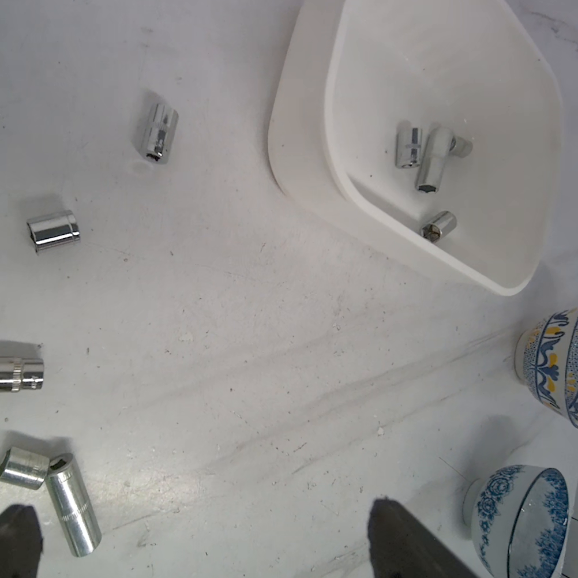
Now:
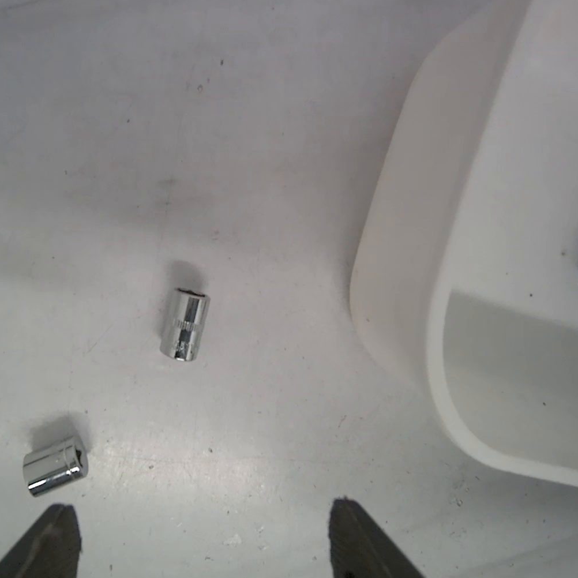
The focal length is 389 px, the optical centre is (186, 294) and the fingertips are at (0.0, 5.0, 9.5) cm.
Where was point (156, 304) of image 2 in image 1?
[135, 121]
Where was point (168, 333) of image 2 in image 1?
[146, 138]
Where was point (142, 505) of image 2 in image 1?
[117, 295]
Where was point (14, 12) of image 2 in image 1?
out of view
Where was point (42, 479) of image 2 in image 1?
[47, 236]
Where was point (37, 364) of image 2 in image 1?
[40, 148]
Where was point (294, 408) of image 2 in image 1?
[231, 229]
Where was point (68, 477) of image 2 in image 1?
[69, 238]
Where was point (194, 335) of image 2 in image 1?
[167, 139]
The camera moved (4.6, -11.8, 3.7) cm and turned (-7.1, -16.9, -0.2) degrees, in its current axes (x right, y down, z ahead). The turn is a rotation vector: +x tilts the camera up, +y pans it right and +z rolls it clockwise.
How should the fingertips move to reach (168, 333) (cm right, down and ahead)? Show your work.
Same point in image 1: (146, 138)
Lens distortion: small
Without the rotation = (146, 138) rotated by (7.1, 16.9, 0.2) degrees = (264, 76)
Parallax in y = 76 - 333 = -257 px
Pixels from centre = 76 - 294 = -218 px
Depth = (focal length * move down - pixels from centre * move ahead) / parallax = (389 * (-11.8) - (-218) * 3.7) / (-257) = (-4590.2 - (-806.6)) / (-257) = -3783.6 / (-257) = 14.7 cm
Right of the camera = (x - centre x) * depth / focal length = (168 - 186) * 14.7 / 389 = -0.7 cm
Down from the camera = (y - centre y) * depth / focal length = (333 - 294) * 14.7 / 389 = 1.5 cm
Offset = (right, down, depth) - fingertips = (-0.7, 1.5, 14.7) - (0.0, 5.0, 9.5) = (-0.7, -3.5, 5.2) cm
Would the fingertips close on that exact spot? no
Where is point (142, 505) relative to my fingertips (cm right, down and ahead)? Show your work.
Same point in image 1: (117, 295)
Lens distortion: small
Without the rotation = (117, 295) rotated by (7.1, 16.9, 0.2) degrees = (233, 246)
Parallax in y = 246 - 505 = -259 px
Pixels from centre = 246 - 294 = -48 px
Depth = (focal length * move down - pixels from centre * move ahead) / parallax = (389 * (-11.8) - (-48) * 3.7) / (-259) = (-4590.2 - (-177.6)) / (-259) = -4412.6 / (-259) = 17.0 cm
Right of the camera: about -1.9 cm
Down from the camera: about 8.6 cm
Offset = (right, down, depth) - fingertips = (-1.9, 8.6, 17.0) - (0.0, 5.0, 9.5) = (-1.9, 3.6, 7.5) cm
Would the fingertips close on that exact spot? no
